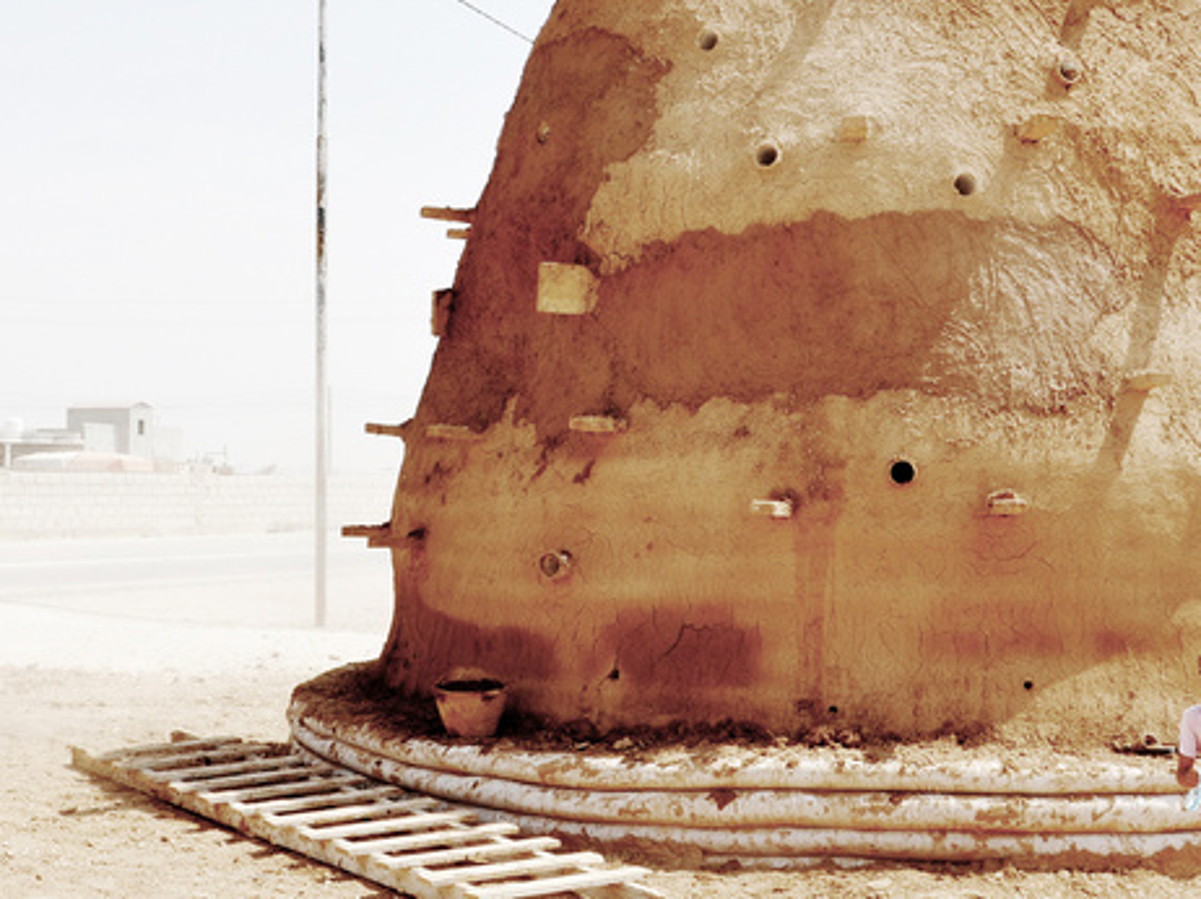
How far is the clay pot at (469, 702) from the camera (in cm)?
666.0
